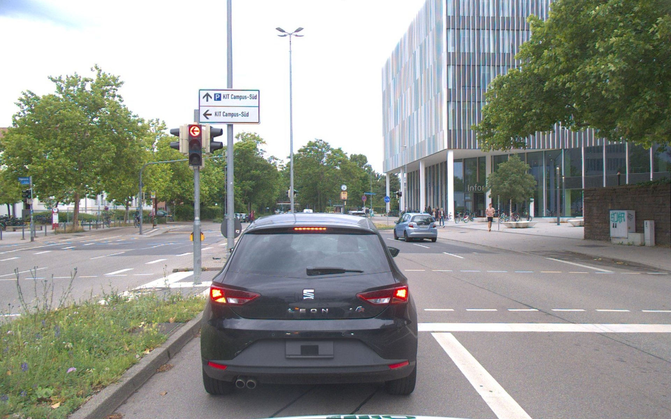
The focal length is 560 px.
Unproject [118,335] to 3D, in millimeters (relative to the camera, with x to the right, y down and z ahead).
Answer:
(-2283, 1269, 5787)

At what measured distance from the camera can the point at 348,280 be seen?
3948 millimetres

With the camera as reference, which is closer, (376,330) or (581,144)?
(376,330)

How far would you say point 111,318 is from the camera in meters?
6.59

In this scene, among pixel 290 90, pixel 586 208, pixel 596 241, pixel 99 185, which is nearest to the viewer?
pixel 596 241

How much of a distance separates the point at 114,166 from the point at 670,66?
39504 mm

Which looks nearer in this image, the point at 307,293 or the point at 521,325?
the point at 307,293

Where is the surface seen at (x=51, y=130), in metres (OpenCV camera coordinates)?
(-22.82, -5.66, 44.49)

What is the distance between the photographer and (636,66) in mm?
16119

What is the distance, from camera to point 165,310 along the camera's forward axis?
732cm

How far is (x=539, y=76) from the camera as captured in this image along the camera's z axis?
69.0 feet

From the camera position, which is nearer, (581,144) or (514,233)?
(514,233)

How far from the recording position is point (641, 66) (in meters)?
16.1

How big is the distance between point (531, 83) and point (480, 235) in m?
13.8

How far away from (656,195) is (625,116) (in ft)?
20.4

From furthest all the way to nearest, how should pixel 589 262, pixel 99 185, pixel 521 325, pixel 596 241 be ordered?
pixel 99 185, pixel 596 241, pixel 589 262, pixel 521 325

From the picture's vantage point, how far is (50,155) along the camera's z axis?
40730 millimetres

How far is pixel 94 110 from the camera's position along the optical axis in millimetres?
44974

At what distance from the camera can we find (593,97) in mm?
20318

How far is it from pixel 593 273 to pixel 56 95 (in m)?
41.9

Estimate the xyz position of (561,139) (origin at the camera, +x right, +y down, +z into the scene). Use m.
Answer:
(26.34, -7.63, 67.41)

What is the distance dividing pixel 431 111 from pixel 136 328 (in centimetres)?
6818

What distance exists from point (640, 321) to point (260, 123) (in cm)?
1111
